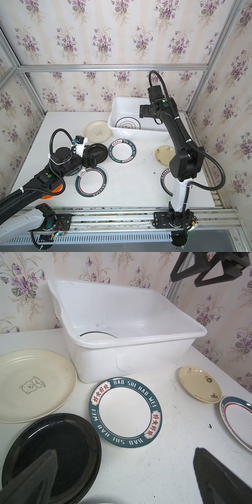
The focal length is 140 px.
The glossy black plate at x=67, y=437 appears at a camera distance of 27.6cm.
The lateral offset of the glossy black plate at x=67, y=437 from the gripper fingertips is 11.2cm left.
